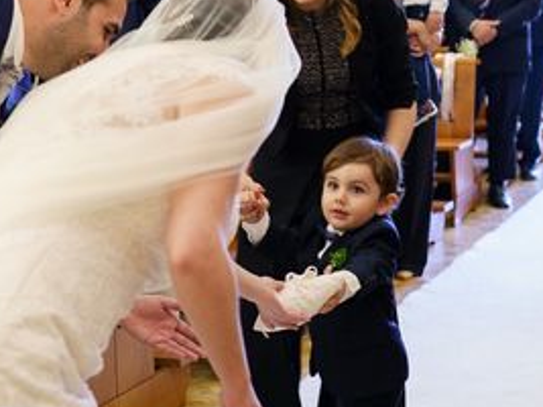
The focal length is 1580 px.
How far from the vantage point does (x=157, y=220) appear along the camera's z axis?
2373 millimetres

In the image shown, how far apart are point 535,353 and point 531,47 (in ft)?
17.1

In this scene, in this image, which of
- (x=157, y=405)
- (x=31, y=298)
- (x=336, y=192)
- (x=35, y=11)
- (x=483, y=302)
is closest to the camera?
(x=31, y=298)

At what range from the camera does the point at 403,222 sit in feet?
24.3

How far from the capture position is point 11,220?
2351 mm

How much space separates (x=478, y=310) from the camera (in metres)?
6.84

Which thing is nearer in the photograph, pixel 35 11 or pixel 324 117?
pixel 35 11

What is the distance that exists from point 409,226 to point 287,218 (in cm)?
326

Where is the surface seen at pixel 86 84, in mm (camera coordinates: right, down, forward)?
(-290, -186, 2480)

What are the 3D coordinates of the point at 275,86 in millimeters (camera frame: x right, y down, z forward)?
(6, -186, 2533)

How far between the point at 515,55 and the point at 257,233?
19.6ft

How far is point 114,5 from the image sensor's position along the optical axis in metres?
2.80

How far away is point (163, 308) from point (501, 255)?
5.31m

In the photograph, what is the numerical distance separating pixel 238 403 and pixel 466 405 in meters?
2.97

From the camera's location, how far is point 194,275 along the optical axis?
233 cm

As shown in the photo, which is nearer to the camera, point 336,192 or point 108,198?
point 108,198

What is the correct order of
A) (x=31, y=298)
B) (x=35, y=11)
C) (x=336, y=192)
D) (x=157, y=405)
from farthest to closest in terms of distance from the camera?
(x=157, y=405)
(x=336, y=192)
(x=35, y=11)
(x=31, y=298)

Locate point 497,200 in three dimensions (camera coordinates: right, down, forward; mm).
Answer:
(1362, -17, 9551)

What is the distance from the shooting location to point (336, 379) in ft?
12.9

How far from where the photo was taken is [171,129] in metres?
2.34

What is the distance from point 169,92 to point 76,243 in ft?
0.92

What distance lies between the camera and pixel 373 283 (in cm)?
380
